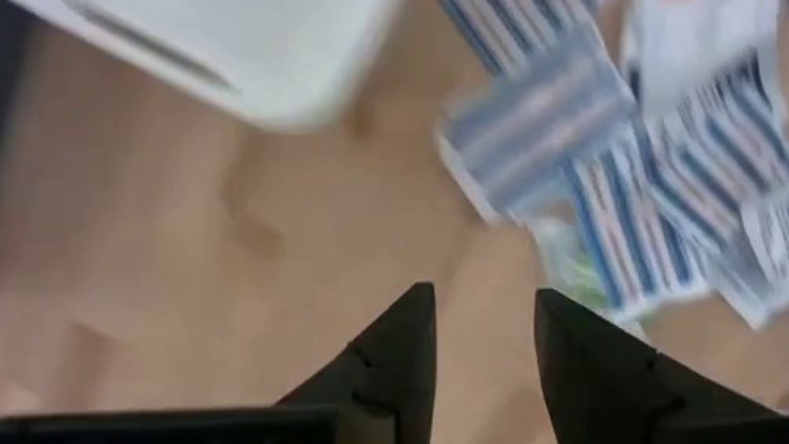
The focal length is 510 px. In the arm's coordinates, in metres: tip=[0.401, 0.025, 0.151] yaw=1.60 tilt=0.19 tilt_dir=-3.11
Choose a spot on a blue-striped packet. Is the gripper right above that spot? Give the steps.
Blue-striped packet: pixel (552, 111)
Where the gripper would land: (465, 215)
Offset right in the picture ≈ 0.038 m
Offset up in the picture ≈ 0.049 m
Picture right, in the arm's axes = (cos(yaw), sin(yaw)) = (cos(1.60), sin(1.60)) = (-0.029, 1.000)
Picture up, in the arm's axes = (-sin(yaw), cos(yaw)) = (-1.000, -0.029)
Move = offset right × picture right + offset up × picture up = 0.038 × (-0.029, 1.000) + 0.049 × (-1.000, -0.029) = (-0.050, 0.037) m
Target = tip + move = (0.401, 0.025) + (-0.050, 0.037) = (0.351, 0.062) m
Length of the move = √((-0.050)² + 0.037²) = 0.062 m
Lined up (within 0.02 m)? 0.062 ≥ 0.02, so no
